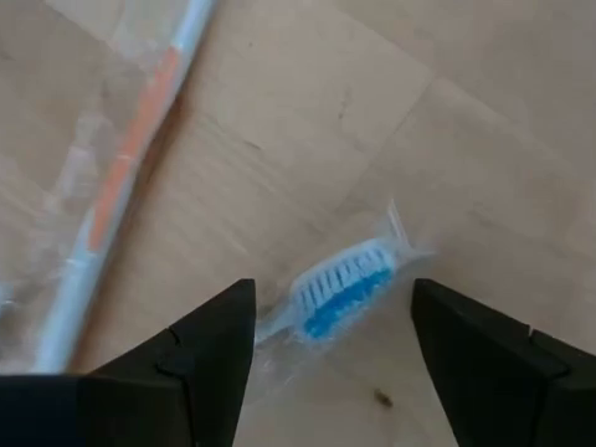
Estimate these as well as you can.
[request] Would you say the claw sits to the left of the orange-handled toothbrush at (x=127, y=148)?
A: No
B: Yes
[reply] A
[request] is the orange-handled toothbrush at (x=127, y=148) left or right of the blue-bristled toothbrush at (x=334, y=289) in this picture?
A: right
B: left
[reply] B
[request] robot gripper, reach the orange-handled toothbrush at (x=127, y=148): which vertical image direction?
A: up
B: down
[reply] A
